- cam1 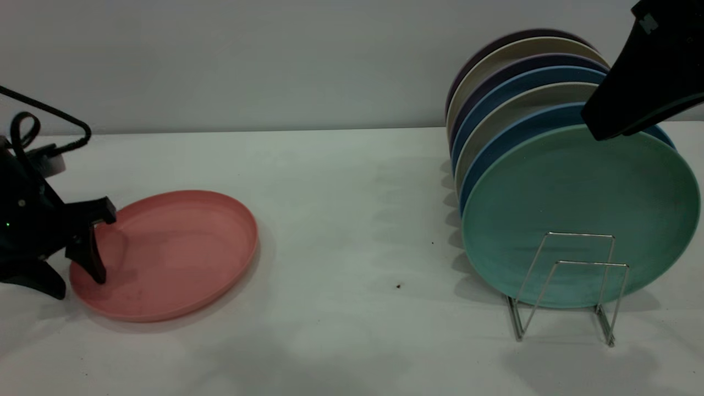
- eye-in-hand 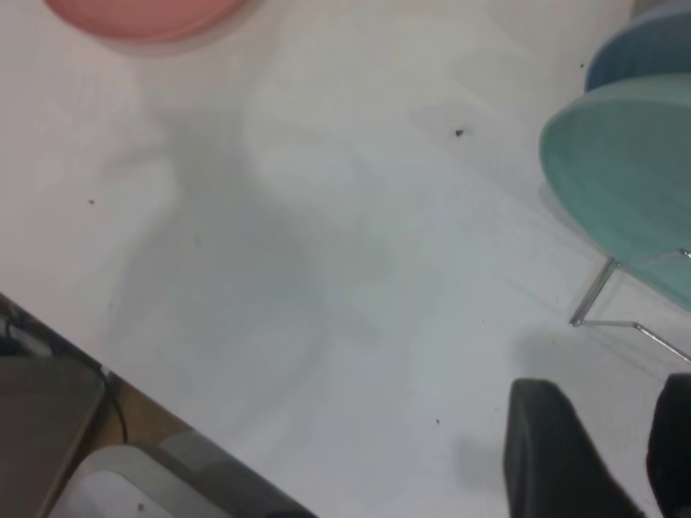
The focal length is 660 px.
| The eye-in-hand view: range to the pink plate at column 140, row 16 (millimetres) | 469 |
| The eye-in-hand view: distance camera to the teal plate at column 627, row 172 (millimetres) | 289 |
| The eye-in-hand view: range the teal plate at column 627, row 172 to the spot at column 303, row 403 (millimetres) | 227 |
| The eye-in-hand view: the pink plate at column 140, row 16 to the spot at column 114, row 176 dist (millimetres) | 115 |
